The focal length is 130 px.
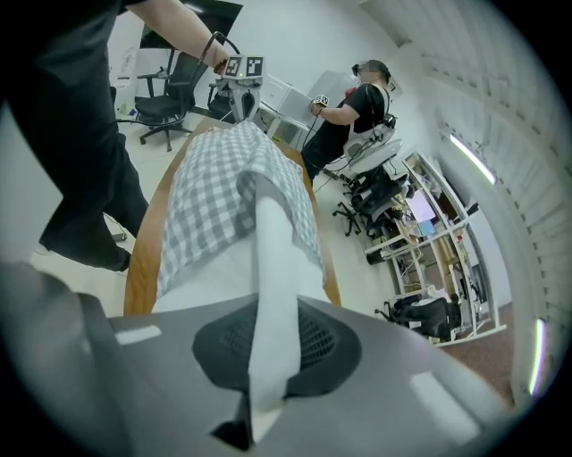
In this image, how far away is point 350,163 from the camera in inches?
32.80

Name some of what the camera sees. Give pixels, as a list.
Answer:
- white pillow (269,339)
- pillowcase (222,188)

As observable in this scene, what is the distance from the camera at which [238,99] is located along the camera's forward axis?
0.893ft

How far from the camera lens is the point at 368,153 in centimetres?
73.6

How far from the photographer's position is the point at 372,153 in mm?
720

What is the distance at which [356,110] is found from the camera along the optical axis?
605 mm

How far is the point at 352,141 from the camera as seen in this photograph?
763 millimetres
